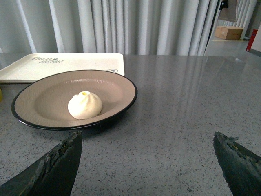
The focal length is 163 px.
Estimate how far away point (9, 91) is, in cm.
40.9
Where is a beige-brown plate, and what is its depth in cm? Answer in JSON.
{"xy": [45, 100], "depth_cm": 31.3}
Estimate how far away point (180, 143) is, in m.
0.262
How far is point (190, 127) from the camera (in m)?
0.298
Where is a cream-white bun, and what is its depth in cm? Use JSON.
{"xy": [84, 105], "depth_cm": 25.8}
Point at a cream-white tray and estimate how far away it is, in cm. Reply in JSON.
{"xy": [61, 62], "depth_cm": 59.0}
